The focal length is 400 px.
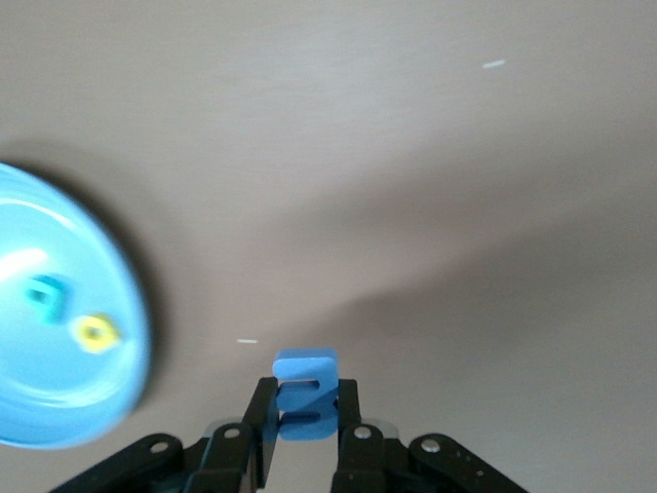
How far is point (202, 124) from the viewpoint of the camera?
22.4 cm

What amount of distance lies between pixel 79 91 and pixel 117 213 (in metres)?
0.072

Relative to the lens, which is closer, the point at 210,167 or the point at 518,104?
the point at 518,104

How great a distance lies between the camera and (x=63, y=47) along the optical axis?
22.2cm

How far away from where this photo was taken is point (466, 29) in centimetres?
19.5

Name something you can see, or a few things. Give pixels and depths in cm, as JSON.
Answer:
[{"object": "blue plate", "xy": [62, 411], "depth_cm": 27.7}]

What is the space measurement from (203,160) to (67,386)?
19.2cm

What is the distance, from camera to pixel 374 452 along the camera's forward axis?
4.23 inches

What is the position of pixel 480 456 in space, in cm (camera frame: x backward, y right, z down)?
(-26.0, 9.8, 13.5)

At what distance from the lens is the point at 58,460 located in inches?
12.12

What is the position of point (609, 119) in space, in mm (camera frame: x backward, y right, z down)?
(-198, 140, -66)

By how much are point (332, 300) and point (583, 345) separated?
0.150 m

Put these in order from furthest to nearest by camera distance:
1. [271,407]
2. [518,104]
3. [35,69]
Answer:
1. [35,69]
2. [518,104]
3. [271,407]

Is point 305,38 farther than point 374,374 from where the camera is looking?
No

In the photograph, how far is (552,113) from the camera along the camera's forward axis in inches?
7.89

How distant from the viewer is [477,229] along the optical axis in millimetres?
221

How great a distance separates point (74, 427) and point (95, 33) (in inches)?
9.92

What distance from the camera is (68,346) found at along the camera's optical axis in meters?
0.269
